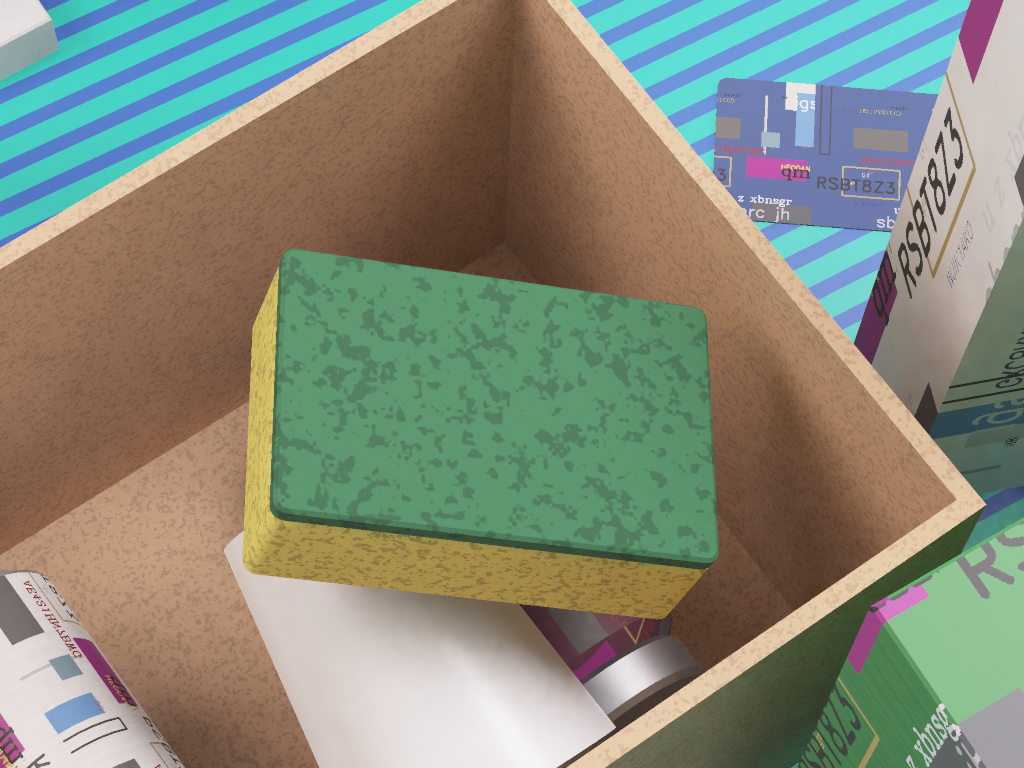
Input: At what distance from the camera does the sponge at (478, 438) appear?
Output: 649 mm or so.
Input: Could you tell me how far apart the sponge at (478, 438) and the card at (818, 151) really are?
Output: Somewhere around 275 mm.
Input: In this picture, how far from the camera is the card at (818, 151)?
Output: Somewhere near 883 mm.
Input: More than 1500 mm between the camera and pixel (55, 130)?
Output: Nope
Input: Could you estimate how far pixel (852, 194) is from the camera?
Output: That's 877 mm.
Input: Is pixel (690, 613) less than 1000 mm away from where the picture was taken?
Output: Yep
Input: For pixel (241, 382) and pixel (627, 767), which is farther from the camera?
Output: I'd go with pixel (241, 382).
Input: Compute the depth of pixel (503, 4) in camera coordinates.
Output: It's about 725 mm away.
